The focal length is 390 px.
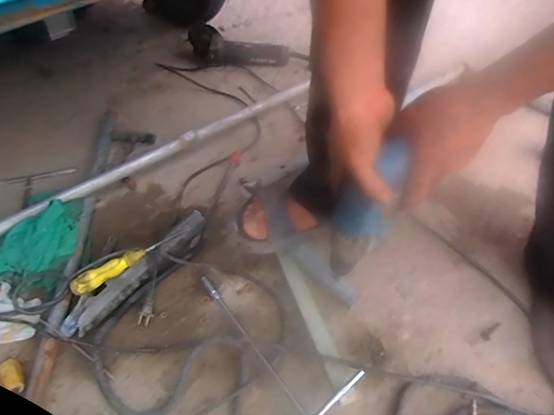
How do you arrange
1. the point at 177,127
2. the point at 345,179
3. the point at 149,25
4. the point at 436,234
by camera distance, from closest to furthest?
1. the point at 345,179
2. the point at 436,234
3. the point at 177,127
4. the point at 149,25

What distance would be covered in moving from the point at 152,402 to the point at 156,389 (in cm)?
1.8

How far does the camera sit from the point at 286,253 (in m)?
0.646

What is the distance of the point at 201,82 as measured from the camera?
3.599 ft

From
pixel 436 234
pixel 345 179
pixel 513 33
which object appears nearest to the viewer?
pixel 345 179

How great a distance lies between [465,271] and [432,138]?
15.16 inches

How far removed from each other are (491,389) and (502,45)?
1450 millimetres

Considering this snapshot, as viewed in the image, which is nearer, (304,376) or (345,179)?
(345,179)

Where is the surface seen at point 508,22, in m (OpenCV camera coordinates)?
(0.909, -0.727, 1.551)

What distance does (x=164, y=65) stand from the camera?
3.825ft

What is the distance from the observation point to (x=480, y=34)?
5.292 ft

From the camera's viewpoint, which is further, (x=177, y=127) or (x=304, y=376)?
(x=177, y=127)

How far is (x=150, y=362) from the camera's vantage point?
0.591m

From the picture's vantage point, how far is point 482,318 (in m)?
0.645

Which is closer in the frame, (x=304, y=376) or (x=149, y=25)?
(x=304, y=376)

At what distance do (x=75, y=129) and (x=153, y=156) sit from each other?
0.878 feet

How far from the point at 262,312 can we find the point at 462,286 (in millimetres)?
353

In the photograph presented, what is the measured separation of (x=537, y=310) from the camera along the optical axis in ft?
2.131

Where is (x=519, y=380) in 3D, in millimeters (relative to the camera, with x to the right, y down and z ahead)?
(357, 255, 582)

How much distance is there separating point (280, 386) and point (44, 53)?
3.585ft

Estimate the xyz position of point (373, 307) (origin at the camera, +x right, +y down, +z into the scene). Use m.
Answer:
(0.161, 0.166, 0.655)

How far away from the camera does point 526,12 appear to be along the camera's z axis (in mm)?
1520

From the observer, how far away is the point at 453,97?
16.00 inches
